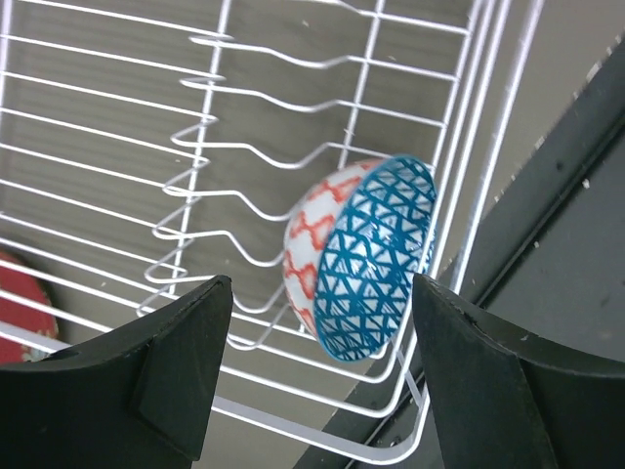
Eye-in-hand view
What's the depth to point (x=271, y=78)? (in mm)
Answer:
approx. 294 millimetres
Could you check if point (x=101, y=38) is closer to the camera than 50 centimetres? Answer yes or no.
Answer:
yes
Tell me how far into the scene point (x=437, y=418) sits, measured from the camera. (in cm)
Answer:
approx. 11.5 centimetres
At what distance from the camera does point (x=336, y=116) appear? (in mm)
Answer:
approx. 288 millimetres
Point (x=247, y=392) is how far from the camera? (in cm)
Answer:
approx. 31.6 centimetres
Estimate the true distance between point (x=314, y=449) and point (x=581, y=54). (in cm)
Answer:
approx. 35.4 centimetres
